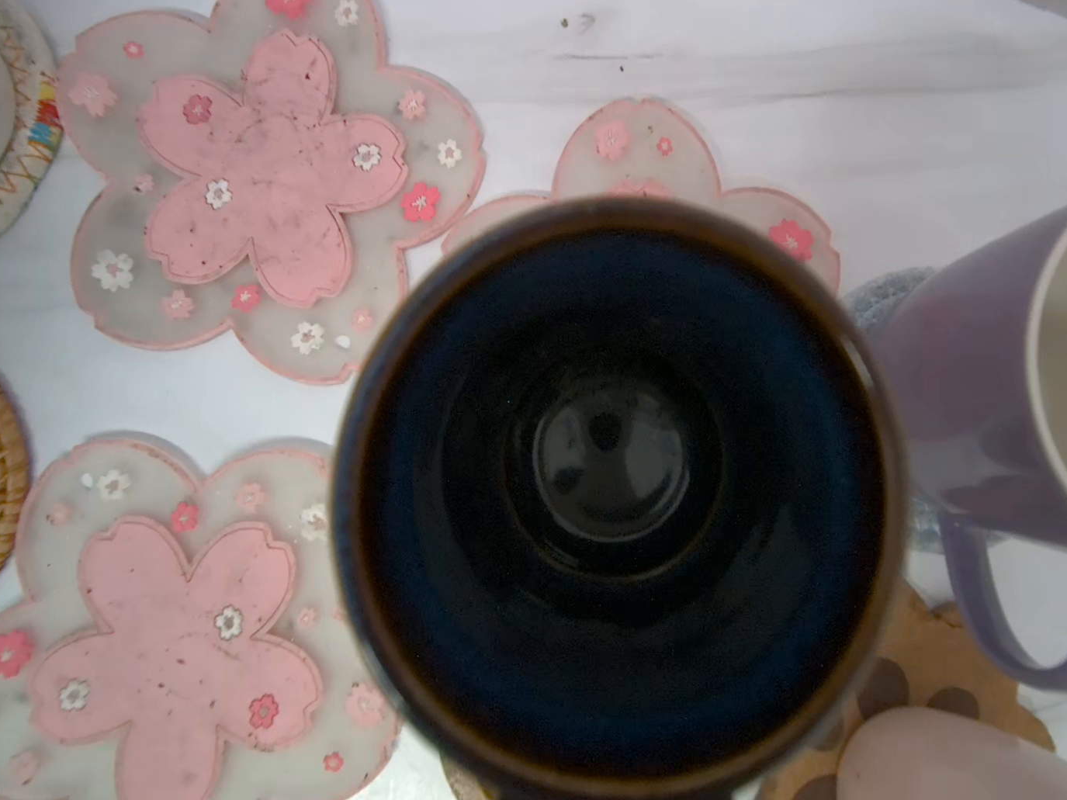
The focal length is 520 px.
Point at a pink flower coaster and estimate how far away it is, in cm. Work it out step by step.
Position in the image: (285, 157)
Edge pixels: (107, 182), (484, 157)
Apparent size = √((484 - 107)² + (182 - 157)²) = 378 px
True size ≈ 14.0 cm
Depth = focal length × true size / apparent size = 520 × 14.0 / 378 = 19.3 cm
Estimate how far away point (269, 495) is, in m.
0.192
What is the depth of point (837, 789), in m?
0.189
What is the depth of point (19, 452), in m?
0.188
